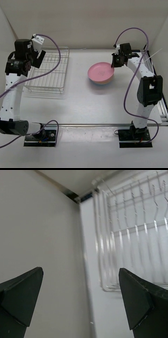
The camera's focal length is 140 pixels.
how much further does the gripper need to advance to be level with the rack @ <150, 233>
10.7 in
In order to align with the rack @ <150, 233>, should the arm translate left or right?
right
